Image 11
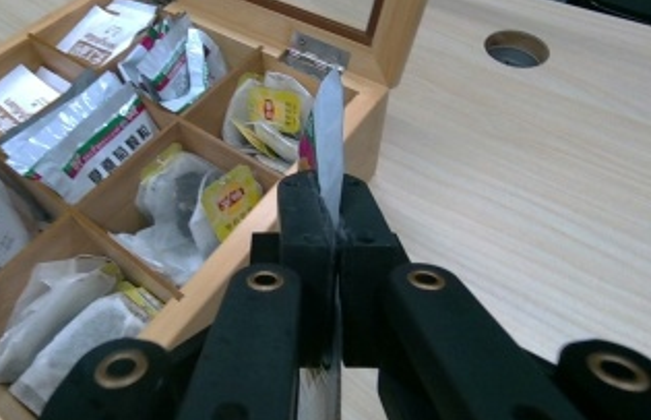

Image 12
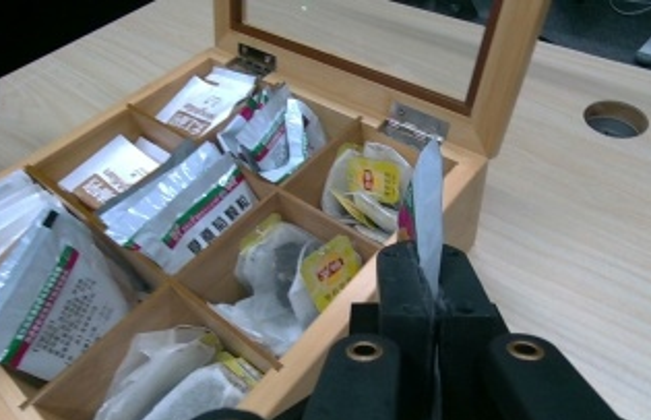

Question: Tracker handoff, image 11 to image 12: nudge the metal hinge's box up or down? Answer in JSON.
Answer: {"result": "down"}

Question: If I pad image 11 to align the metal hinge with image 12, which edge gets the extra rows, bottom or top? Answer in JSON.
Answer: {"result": "top"}

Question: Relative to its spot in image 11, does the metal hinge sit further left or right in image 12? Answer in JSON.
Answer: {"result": "right"}

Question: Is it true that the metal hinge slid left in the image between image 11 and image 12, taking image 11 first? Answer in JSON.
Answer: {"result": "no"}

